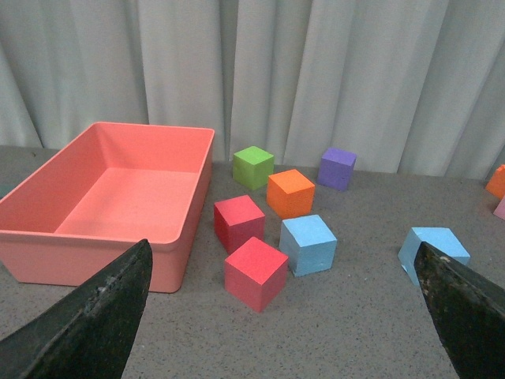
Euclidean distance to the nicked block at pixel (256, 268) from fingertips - 11.5 in
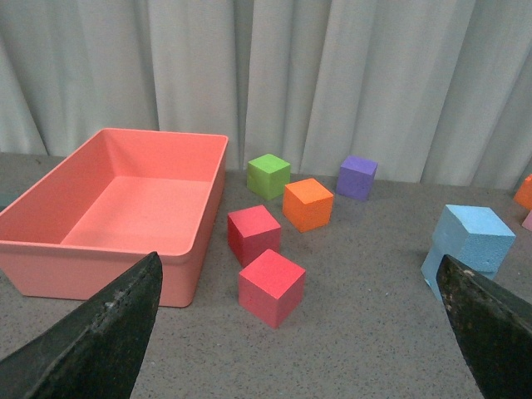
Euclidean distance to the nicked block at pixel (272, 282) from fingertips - 11.5 in
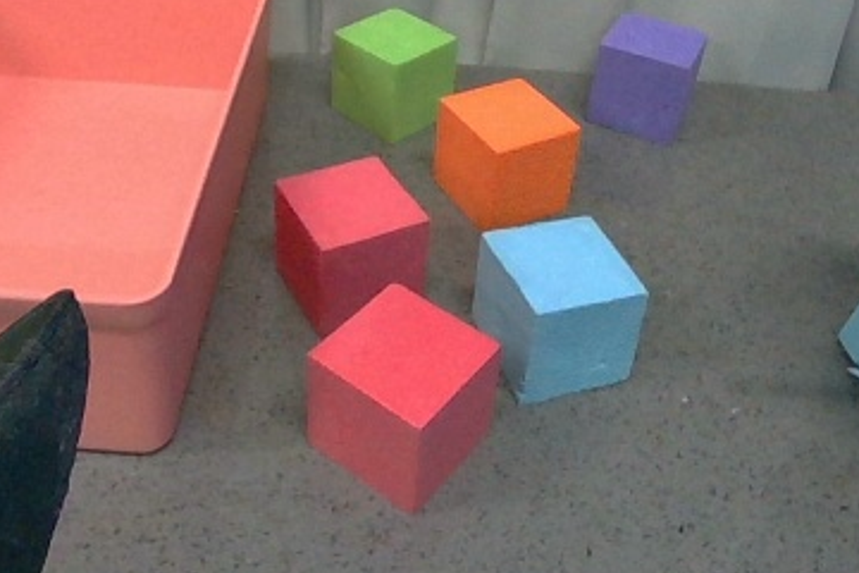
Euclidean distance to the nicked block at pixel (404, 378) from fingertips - 11.4 in
